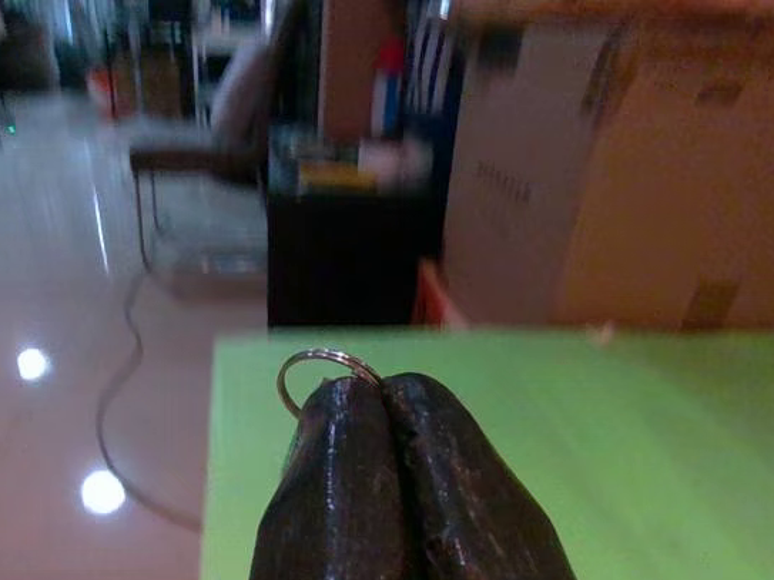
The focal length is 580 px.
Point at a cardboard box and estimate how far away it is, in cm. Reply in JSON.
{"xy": [622, 188], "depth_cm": 48.2}
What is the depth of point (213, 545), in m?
0.276
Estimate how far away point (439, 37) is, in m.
0.968
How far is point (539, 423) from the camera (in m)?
0.388
